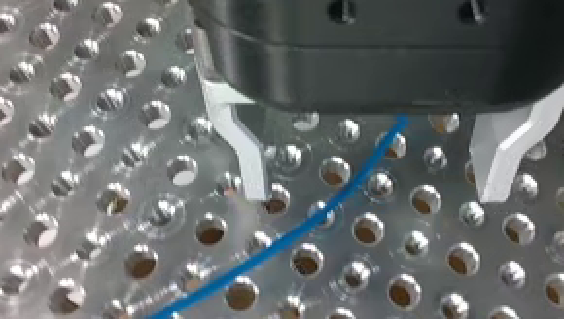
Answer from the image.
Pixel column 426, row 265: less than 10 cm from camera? No.
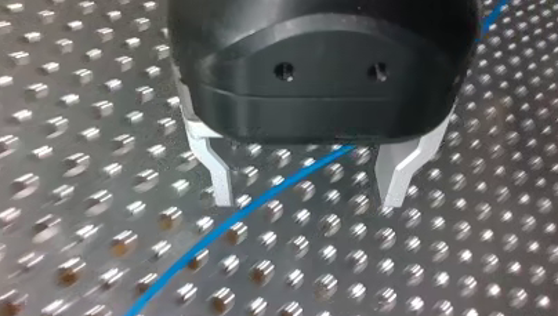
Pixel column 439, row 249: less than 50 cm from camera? Yes.
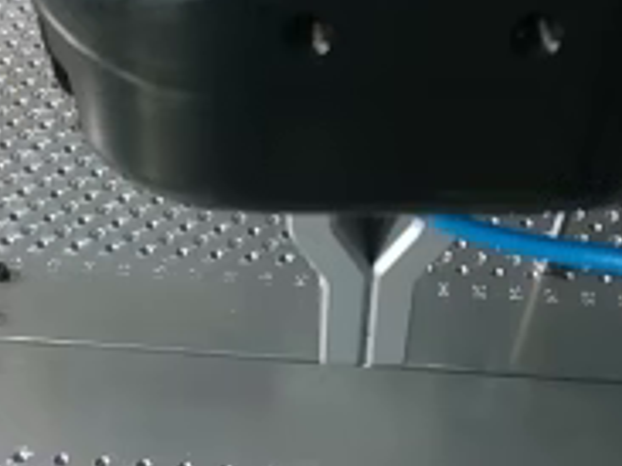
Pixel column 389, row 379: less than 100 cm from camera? Yes.
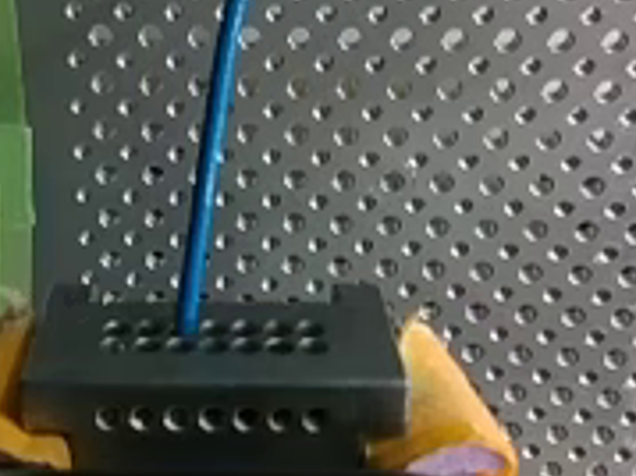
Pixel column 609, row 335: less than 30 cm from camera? No.
